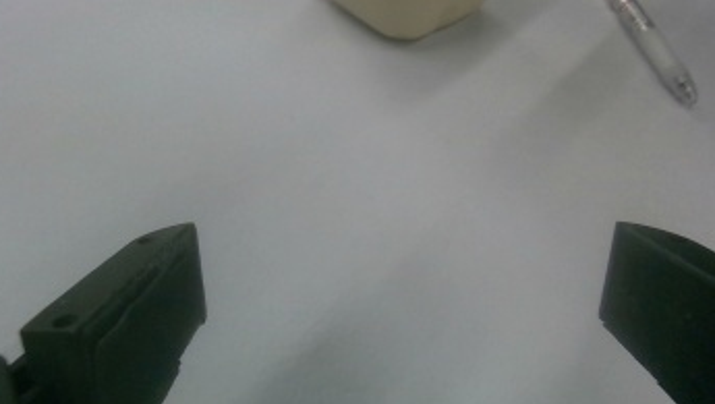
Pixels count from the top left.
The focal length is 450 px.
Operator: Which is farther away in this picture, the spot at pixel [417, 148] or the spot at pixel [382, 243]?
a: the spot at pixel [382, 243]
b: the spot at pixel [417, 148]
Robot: b
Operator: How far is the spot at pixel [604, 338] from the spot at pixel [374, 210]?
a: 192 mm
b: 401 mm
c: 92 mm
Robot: c
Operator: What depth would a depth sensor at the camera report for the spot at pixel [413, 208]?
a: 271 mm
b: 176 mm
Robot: b
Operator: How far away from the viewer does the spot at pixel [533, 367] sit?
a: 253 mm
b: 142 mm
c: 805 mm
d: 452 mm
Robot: b
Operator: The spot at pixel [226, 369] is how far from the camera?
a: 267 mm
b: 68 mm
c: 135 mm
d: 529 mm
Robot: c
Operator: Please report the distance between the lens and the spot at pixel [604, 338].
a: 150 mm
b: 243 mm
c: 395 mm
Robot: a
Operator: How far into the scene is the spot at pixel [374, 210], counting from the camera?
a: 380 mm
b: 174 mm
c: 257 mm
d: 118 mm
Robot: b
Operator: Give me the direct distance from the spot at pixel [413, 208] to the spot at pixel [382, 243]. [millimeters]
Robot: 21 mm
